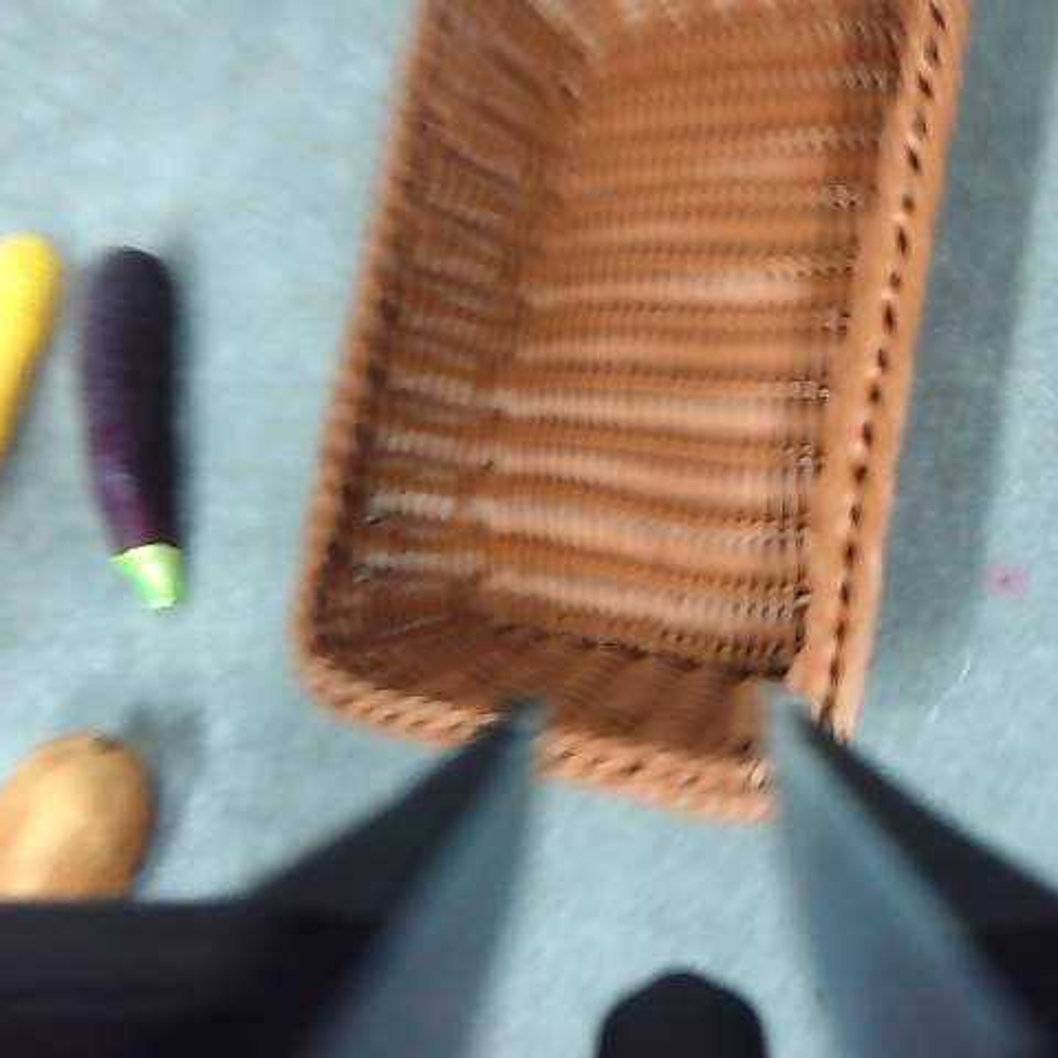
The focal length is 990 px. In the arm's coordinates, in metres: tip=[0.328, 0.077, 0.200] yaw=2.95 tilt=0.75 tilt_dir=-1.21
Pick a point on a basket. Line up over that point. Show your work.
Basket: pixel (616, 430)
Spot straight below the gripper: (938, 751)
Offset right in the image ≈ -0.097 m
Offset up in the image ≈ 0.106 m
Image right, in the arm's axes = (cos(yaw), sin(yaw)) = (cos(2.95), sin(2.95)) = (-0.982, 0.190)
Image up, in the arm's axes = (-sin(yaw), cos(yaw)) = (-0.190, -0.982)
Move = offset right × image right + offset up × image up = -0.097 × (-0.982, 0.190) + 0.106 × (-0.190, -0.982) = (0.075, -0.123) m
Target = tip + move = (0.328, 0.077) + (0.075, -0.123) = (0.403, -0.046) m
Length of the move = √(0.075² + (-0.123)²) = 0.144 m
Lined up already (within 0.02 m)? 0.144 ≥ 0.02, so no
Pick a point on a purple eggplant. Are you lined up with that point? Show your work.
Purple eggplant: pixel (131, 307)
Spot straight below the gripper: (938, 751)
Offset right in the image ≈ -0.334 m
Offset up in the image ≈ 0.193 m
Image right, in the arm's axes = (cos(yaw), sin(yaw)) = (cos(2.95), sin(2.95)) = (-0.982, 0.190)
Image up, in the arm's axes = (-sin(yaw), cos(yaw)) = (-0.190, -0.982)
Move = offset right × image right + offset up × image up = -0.334 × (-0.982, 0.190) + 0.193 × (-0.190, -0.982) = (0.291, -0.253) m
Target = tip + move = (0.328, 0.077) + (0.291, -0.253) = (0.619, -0.176) m
Length of the move = √(0.291² + (-0.253)²) = 0.386 m
Lined up (within 0.02 m)? 0.386 ≥ 0.02, so no
